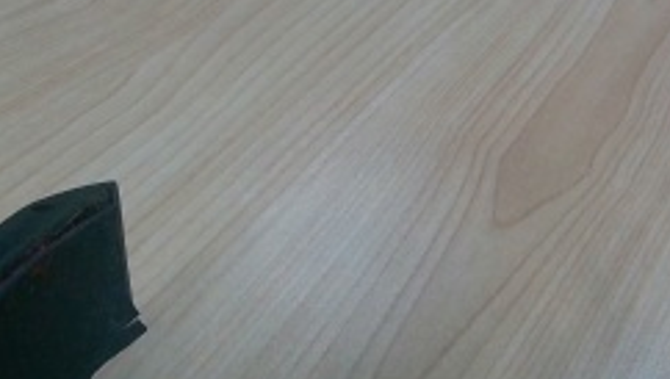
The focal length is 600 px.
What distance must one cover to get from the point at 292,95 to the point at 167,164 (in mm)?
45

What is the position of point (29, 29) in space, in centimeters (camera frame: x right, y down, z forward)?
(-11.3, -6.0, 22.7)

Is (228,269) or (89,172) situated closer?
(228,269)

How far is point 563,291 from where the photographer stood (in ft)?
0.459

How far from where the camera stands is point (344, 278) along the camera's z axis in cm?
14.7

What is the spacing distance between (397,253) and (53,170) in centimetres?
10.3

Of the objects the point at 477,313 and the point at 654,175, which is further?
the point at 654,175

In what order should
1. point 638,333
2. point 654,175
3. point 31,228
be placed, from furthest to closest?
1. point 654,175
2. point 638,333
3. point 31,228

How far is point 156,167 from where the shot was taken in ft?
0.577

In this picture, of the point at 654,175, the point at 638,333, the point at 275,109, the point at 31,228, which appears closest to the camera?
the point at 31,228

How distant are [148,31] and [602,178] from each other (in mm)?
162

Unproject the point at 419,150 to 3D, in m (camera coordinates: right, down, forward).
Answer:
(0.025, -0.011, 0.174)

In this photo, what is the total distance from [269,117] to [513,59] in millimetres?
83

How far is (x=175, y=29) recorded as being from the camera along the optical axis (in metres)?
0.221

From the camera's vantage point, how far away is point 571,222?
15.3 cm

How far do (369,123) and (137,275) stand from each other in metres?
0.079

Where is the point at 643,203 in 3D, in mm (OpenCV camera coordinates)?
(82, 4, 156)

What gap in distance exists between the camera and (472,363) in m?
0.130

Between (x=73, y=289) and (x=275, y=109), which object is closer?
(x=73, y=289)

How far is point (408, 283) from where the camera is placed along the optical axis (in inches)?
5.70

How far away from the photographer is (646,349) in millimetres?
129

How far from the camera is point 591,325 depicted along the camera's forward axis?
0.134 meters

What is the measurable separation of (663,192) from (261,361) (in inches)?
4.47
